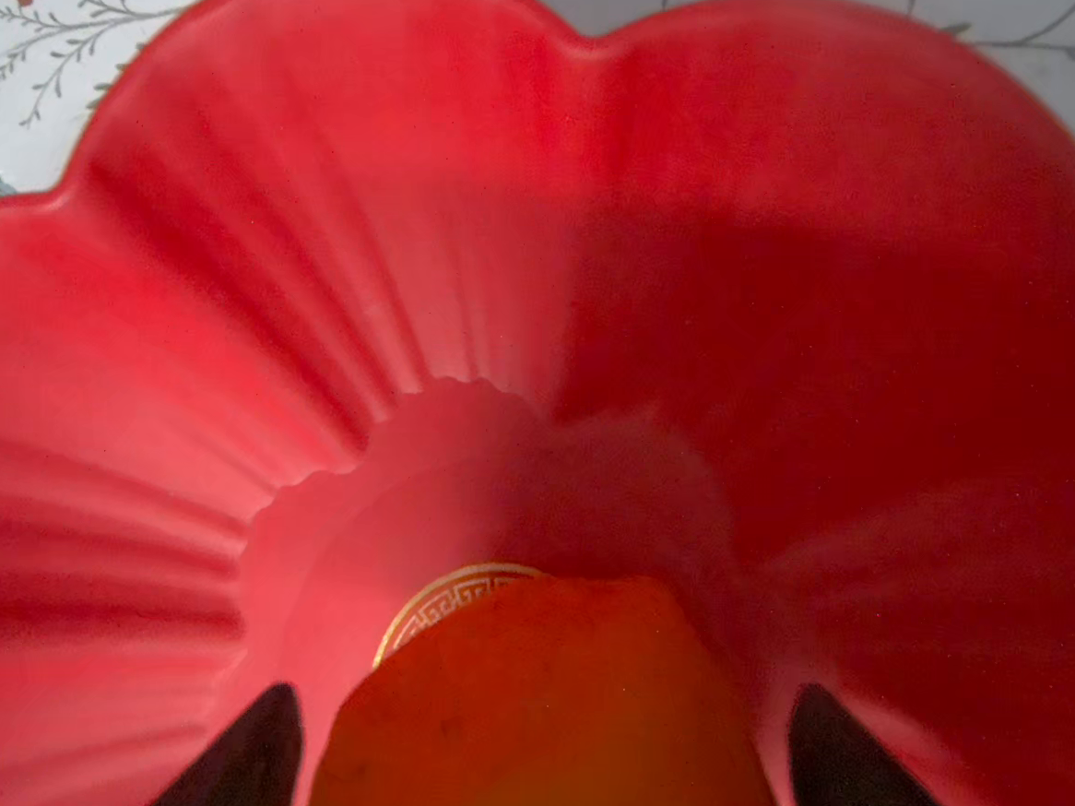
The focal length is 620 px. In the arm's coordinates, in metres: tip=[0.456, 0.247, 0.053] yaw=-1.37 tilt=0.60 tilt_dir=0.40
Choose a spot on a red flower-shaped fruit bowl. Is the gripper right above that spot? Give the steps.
Red flower-shaped fruit bowl: at (692, 298)
Where the gripper would land: (565, 640)
Gap right in the image ≈ 0.026 m
Gap up in the image ≈ 0.062 m
Image right, in the arm's axes = (cos(yaw), sin(yaw)) = (cos(-1.37), sin(-1.37)) = (0.199, -0.980)
Image up, in the arm's axes = (-sin(yaw), cos(yaw)) = (0.980, 0.199)
Move = gap right · image right + gap up · image up = 0.026 · (0.199, -0.980) + 0.062 · (0.980, 0.199) = (0.066, -0.013) m
Target = tip + move = (0.456, 0.247) + (0.066, -0.013) = (0.522, 0.234) m
Length of the move = √(0.066² + (-0.013)²) = 0.067 m
Lined up (within 0.02 m)? 0.067 ≥ 0.02, so no
